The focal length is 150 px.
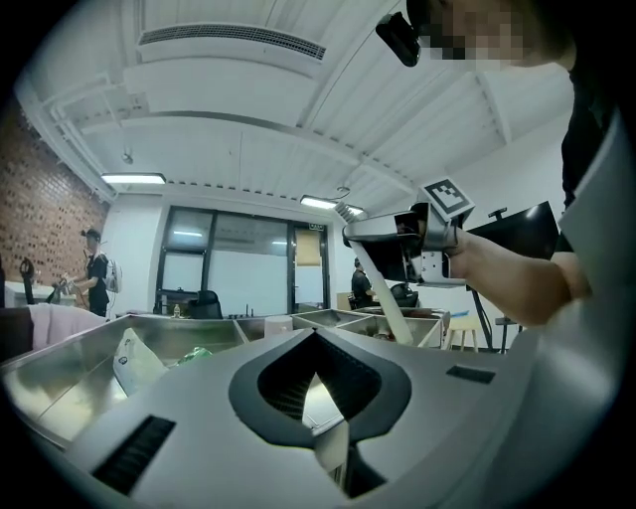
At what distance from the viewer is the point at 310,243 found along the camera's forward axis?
137.27 inches

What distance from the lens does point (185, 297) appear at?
2.047 metres

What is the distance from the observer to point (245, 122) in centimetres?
116.3

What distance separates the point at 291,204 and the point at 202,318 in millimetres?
2568

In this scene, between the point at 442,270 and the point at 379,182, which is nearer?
the point at 442,270

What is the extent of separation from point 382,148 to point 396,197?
1487 millimetres

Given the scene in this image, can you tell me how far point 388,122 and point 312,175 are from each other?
1.387 metres

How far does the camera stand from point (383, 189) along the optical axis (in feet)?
9.003

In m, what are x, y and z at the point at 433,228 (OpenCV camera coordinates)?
(0.140, -0.029, 0.154)

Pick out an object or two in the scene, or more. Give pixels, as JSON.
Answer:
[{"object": "brush handle", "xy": [384, 296]}]

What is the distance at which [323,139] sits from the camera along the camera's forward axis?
64.13 inches

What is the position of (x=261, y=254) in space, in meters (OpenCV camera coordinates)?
(-1.136, 0.033, 2.958)

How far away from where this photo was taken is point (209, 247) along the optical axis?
8.088 feet

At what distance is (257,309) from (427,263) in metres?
3.035

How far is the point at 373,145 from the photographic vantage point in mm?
1788

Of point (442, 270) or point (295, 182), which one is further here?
point (295, 182)

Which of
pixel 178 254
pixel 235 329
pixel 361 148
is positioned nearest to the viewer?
pixel 235 329

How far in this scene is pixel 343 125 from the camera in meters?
1.493
